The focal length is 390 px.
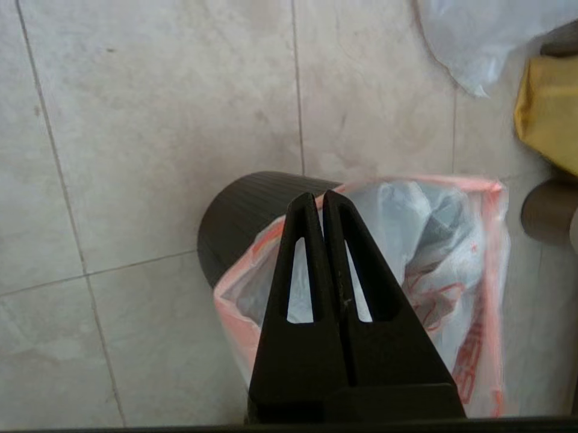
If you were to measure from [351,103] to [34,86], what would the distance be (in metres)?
0.403

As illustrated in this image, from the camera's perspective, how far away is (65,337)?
0.477 metres

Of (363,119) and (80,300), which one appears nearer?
(80,300)

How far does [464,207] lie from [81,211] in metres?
0.407

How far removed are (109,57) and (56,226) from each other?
20.1 cm

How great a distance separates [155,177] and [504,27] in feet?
1.674

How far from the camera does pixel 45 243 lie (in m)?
0.444

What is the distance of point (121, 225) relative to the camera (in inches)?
18.68

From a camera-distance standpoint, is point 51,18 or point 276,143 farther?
point 276,143

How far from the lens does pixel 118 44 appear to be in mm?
433

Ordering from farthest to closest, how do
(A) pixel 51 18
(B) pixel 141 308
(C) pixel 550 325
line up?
(C) pixel 550 325
(B) pixel 141 308
(A) pixel 51 18

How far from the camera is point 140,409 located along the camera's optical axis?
1.787 ft

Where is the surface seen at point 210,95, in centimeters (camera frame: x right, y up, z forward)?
(-9.9, 15.1, 48.7)

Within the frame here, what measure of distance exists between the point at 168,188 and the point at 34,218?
0.494ft

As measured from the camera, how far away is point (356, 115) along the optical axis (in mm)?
590

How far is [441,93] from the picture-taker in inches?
25.81

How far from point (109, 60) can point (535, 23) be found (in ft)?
1.765

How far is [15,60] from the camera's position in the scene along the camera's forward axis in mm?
395

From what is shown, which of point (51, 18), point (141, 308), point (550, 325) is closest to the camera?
point (51, 18)

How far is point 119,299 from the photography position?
1.624ft

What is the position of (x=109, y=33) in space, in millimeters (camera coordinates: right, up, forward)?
(-198, 201, 427)

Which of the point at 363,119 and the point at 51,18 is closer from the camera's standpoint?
the point at 51,18

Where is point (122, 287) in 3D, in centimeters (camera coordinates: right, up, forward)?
(-21.3, -9.0, 49.3)
